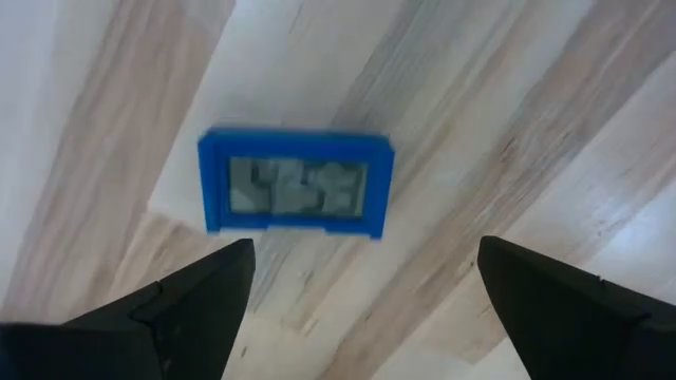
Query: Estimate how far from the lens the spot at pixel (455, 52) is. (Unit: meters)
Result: approximately 0.115 meters
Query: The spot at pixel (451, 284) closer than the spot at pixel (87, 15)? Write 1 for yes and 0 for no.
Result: 0
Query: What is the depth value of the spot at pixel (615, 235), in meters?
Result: approximately 0.151 meters
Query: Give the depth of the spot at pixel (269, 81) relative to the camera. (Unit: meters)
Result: approximately 0.115 meters
